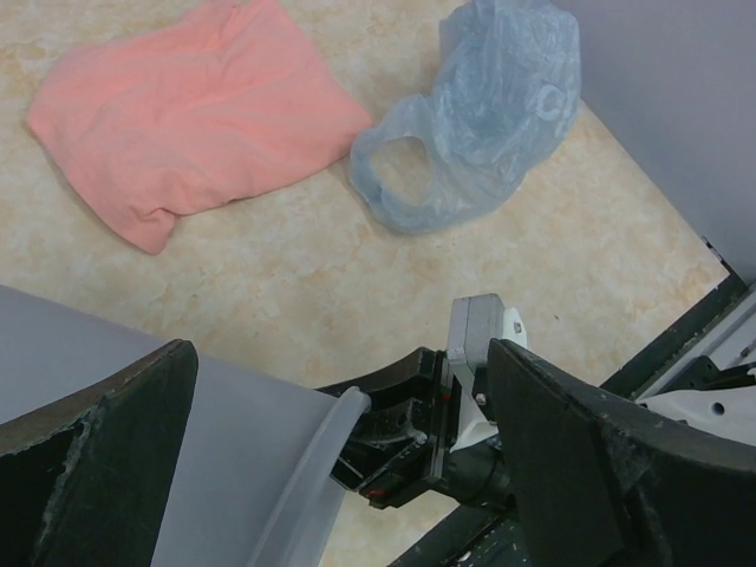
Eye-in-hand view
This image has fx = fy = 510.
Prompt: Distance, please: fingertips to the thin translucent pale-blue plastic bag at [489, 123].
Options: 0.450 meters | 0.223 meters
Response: 0.450 meters

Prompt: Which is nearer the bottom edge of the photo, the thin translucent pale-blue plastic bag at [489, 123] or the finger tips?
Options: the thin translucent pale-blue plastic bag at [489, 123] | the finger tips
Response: the finger tips

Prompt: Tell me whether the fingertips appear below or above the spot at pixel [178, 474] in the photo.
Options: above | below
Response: above

